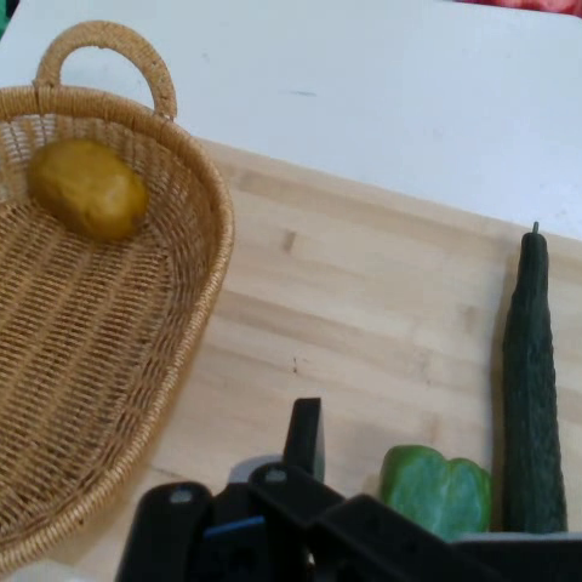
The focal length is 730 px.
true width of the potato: 2.5 inches
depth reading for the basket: 21.5 inches
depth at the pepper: 16.3 inches
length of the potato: 3.6 inches
